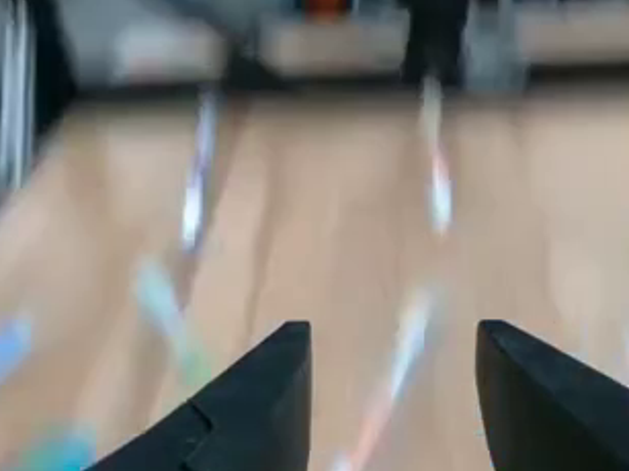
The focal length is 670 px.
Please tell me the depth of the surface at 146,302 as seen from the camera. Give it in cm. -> Approximately 43.2 centimeters
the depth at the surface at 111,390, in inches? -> Approximately 14.9 inches
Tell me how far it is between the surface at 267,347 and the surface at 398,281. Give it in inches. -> Approximately 13.3 inches
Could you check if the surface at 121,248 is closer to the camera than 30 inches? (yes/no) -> Yes
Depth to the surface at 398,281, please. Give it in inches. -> Approximately 16.7 inches
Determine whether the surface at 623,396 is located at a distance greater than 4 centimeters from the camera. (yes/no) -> Yes
